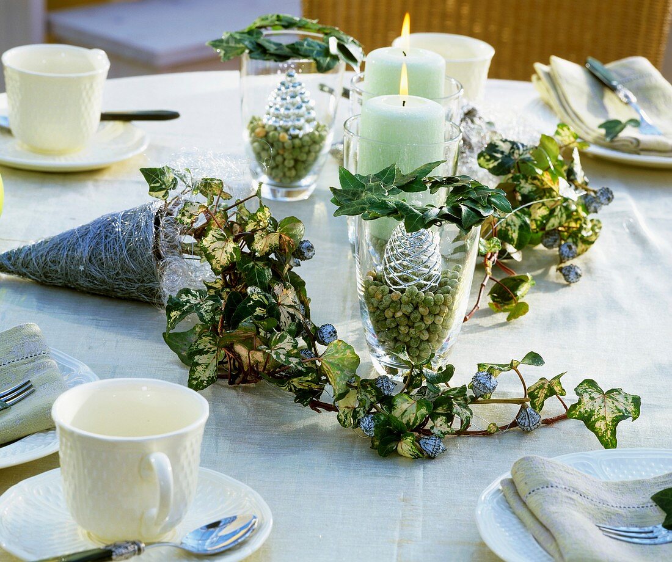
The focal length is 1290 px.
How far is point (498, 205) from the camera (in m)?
0.815
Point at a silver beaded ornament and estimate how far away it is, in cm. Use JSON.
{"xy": [412, 260], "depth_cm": 84.1}
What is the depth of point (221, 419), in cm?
83.2
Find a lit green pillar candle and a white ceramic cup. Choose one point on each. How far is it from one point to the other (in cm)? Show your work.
Lit green pillar candle: at (400, 142), depth: about 95.4 cm
White ceramic cup: at (129, 455), depth: about 67.7 cm
Gap in the image plane: about 24.9 cm
Depth gap = 95.4 - 67.7 = 27.7 cm
Distance = sqrt(gap in the image plane^2 + depth gap^2) = sqrt(24.9^2 + 27.7^2) = 37.2 cm
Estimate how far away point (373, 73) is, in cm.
108.2
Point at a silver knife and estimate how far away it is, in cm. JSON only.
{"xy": [622, 94], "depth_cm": 135.6}
